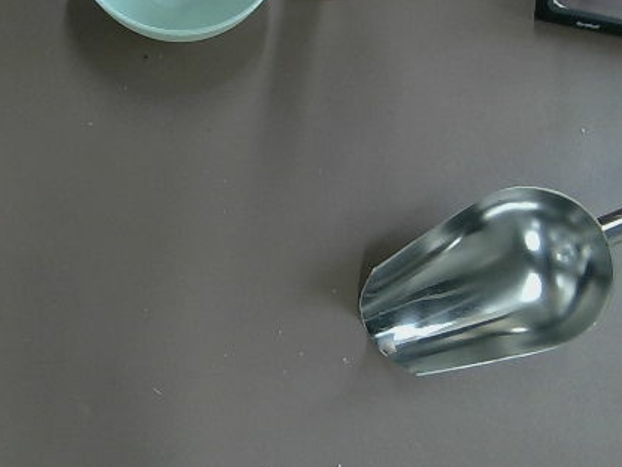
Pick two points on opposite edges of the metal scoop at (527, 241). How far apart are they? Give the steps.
Real size ≈ 9.6 cm
Edge pixels: (501, 189), (575, 336)
Apparent size = √((575 - 501)² + (336 - 189)²) = 165 px
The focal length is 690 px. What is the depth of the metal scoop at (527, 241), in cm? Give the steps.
Distance = focal length × real size / apparent size = 690 × 9.6 / 165 = 40.1 cm
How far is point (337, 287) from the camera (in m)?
0.445
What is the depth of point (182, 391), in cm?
42.8
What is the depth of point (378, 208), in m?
0.455
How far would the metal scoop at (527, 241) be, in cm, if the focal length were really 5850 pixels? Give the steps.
Distance = focal length × real size / apparent size = 5850 × 9.6 / 165 = 340.4 cm
